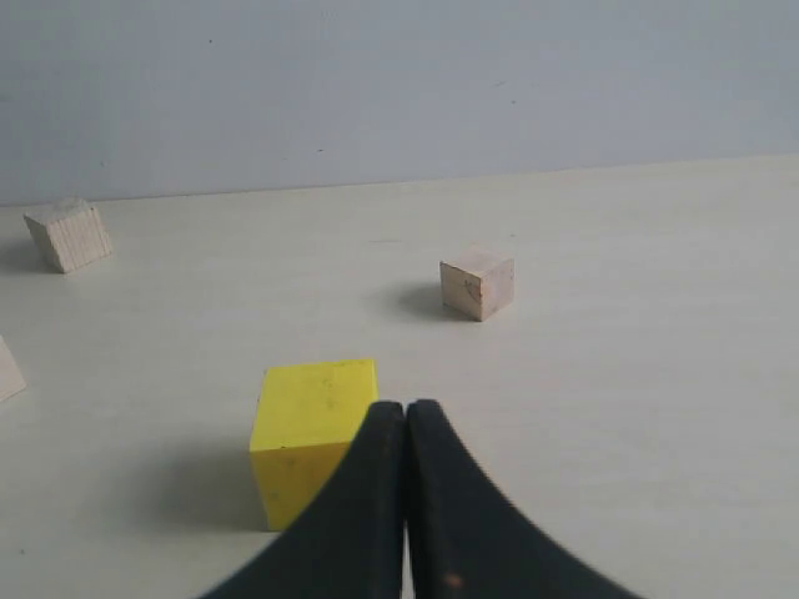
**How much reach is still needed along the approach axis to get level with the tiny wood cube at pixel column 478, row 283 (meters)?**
For the fingertips to be even with the tiny wood cube at pixel column 478, row 283, the arm must advance 0.308 m.

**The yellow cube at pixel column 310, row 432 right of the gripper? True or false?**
False.

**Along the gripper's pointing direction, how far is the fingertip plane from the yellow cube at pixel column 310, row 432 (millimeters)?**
Counting only the direction the gripper points, the yellow cube at pixel column 310, row 432 is ahead of the jaw tips by 150 mm.

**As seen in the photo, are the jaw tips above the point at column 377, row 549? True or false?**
True.

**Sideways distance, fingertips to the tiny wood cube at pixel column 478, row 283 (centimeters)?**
Lining my fingers up with the tiny wood cube at pixel column 478, row 283 takes a sideways move of 6.0 cm right.

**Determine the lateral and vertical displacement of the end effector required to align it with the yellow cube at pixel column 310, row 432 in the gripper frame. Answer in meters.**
The in-plane displacement from the gripper axis to the yellow cube at pixel column 310, row 432 amounts to 0.041 m left and 0.099 m down.

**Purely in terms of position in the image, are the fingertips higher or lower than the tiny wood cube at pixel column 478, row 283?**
The fingertips are lower in the image.

